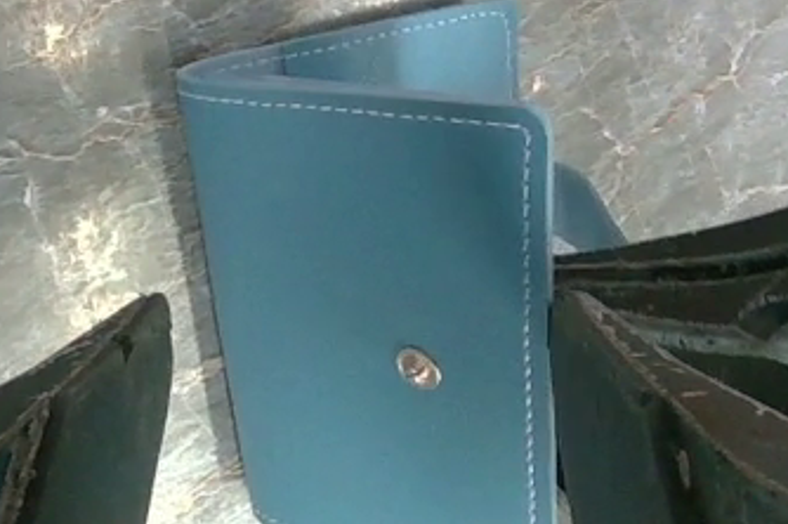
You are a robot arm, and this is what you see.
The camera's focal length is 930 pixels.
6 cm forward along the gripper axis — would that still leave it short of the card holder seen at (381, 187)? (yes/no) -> No.
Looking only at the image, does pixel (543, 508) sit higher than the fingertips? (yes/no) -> No.
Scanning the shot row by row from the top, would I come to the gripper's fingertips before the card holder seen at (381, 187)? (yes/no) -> No.
